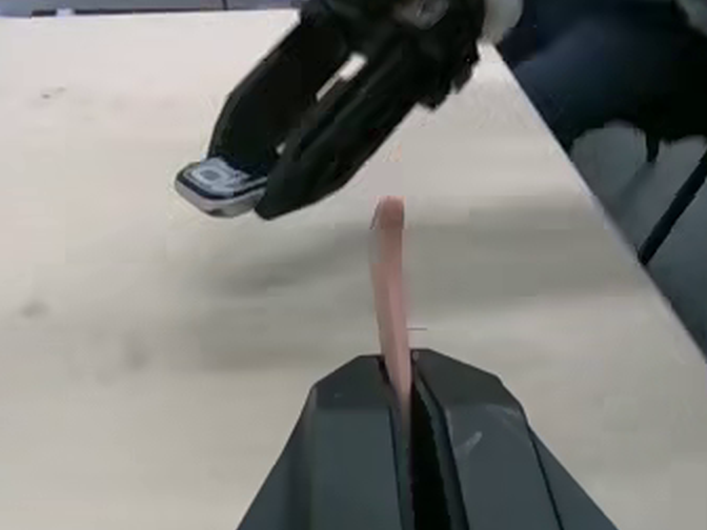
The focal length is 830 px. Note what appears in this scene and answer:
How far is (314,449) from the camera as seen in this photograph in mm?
73

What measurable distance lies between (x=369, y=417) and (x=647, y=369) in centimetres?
25.6

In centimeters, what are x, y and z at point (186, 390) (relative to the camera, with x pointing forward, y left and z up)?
(29.0, 5.9, -4.4)

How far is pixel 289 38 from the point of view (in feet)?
1.048

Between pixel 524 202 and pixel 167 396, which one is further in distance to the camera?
pixel 524 202

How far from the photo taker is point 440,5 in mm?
285

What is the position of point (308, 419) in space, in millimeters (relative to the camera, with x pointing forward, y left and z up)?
(77, 4, -15)

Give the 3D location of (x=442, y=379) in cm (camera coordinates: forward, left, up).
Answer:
(8.5, -0.9, -1.2)

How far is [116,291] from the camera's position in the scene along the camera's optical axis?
13.27 inches

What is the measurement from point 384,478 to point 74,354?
0.849 ft

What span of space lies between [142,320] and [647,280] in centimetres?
21.1

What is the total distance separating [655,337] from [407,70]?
0.141 meters

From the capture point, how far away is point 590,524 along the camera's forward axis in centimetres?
6.9

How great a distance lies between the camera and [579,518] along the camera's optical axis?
69 millimetres

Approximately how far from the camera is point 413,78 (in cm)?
29.3

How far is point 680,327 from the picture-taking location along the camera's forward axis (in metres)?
0.330

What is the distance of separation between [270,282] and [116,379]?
7.9cm

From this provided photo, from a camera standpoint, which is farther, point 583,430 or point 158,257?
point 158,257

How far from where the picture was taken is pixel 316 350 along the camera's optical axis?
0.308 m

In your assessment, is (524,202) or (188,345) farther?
(524,202)

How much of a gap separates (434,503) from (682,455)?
0.739 feet
